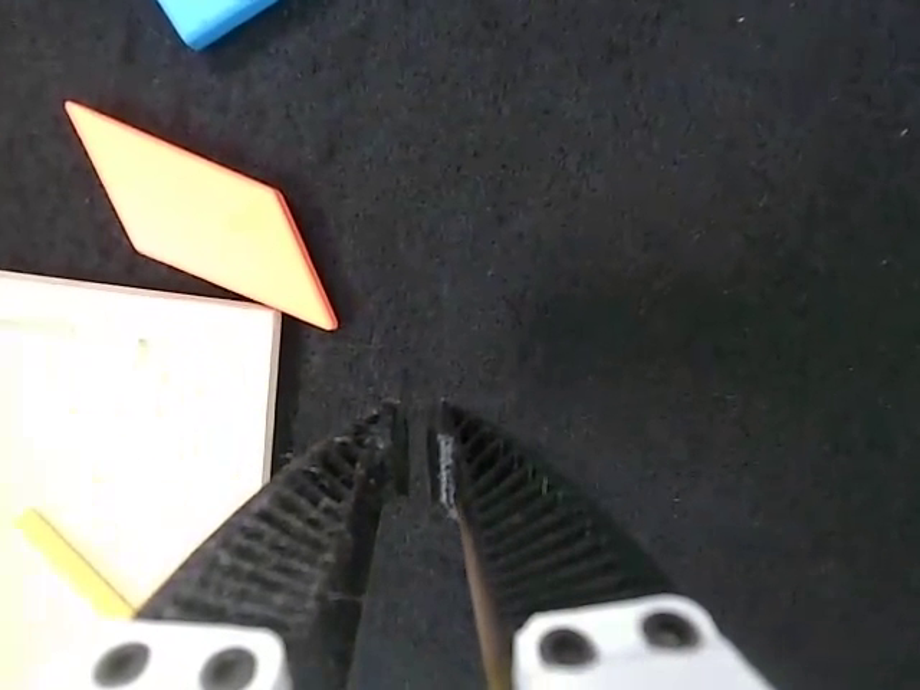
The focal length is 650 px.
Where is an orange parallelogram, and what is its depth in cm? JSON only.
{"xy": [201, 216], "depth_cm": 15.6}
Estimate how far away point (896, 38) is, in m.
0.154
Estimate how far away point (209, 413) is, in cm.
16.6
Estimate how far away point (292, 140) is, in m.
0.155
